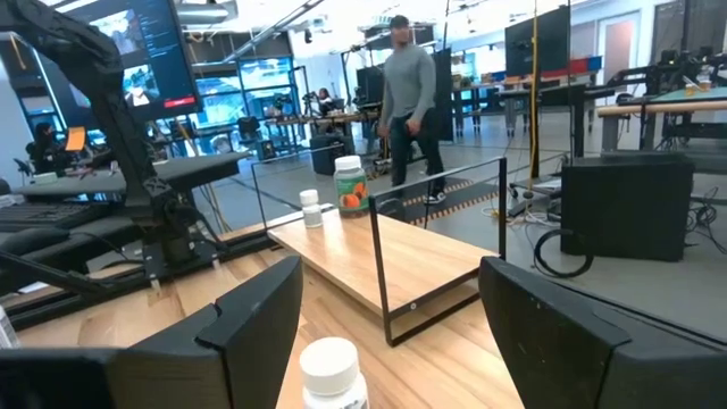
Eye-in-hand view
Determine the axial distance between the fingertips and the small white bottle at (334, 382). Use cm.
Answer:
About 10.2 centimetres
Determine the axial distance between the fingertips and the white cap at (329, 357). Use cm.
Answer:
About 12.0 centimetres
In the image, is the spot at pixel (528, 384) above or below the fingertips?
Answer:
Below
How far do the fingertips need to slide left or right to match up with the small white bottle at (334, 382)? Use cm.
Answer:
2.9 centimetres left
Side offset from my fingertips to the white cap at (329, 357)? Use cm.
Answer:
3.3 centimetres left
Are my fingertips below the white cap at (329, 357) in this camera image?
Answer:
No
